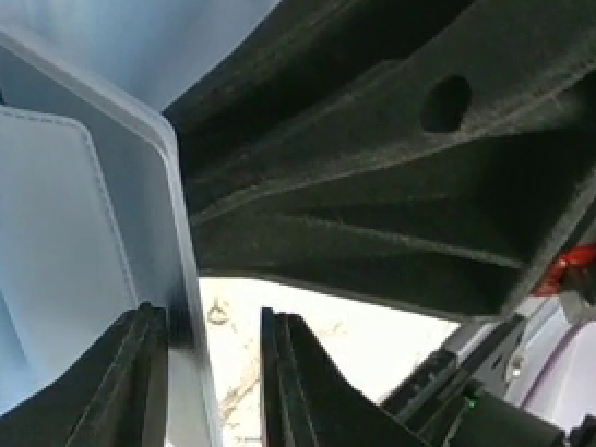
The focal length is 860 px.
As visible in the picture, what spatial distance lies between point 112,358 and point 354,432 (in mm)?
40

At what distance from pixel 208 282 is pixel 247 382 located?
0.195 feet

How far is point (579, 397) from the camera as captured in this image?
80.4 centimetres

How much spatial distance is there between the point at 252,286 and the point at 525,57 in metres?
0.17

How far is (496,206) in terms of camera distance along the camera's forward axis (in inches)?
6.18

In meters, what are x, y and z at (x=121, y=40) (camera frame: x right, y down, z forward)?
(-0.035, -0.036, 0.169)

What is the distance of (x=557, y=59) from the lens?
0.349 feet

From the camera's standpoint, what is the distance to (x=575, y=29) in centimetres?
10.4

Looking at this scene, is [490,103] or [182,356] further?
[182,356]

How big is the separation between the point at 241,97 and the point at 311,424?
8.0cm

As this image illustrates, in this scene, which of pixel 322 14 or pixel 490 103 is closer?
pixel 490 103

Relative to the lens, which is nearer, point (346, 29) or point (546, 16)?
point (546, 16)

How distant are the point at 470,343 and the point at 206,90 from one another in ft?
1.25

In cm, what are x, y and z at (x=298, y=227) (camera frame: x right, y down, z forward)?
(0.0, 0.1, 16.2)

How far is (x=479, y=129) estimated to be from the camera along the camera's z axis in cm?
11.9

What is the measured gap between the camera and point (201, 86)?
6.35 inches

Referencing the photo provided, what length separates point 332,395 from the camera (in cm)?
10.1

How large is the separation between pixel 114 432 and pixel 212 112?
7.3 centimetres

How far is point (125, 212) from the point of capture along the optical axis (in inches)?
5.44

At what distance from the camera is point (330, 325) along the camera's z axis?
0.34 metres

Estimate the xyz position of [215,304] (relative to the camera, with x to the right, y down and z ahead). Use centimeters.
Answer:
(-2.5, 2.4, 25.9)
